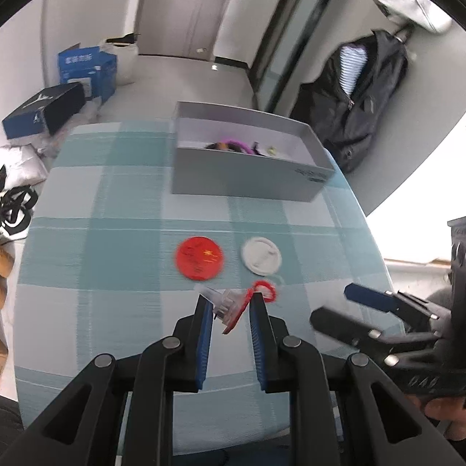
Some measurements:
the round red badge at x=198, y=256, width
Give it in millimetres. Around 45mm, I'd say.
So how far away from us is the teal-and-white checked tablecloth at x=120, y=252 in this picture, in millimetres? The teal-and-white checked tablecloth at x=120, y=252 sits about 186mm away.
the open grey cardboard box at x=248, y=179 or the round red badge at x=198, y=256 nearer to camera The round red badge is nearer the lens.
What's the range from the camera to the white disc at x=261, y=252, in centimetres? The white disc at x=261, y=252 sits about 22.5cm away.
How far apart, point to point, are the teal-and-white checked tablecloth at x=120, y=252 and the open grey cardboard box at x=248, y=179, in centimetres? Just about 14.7cm.
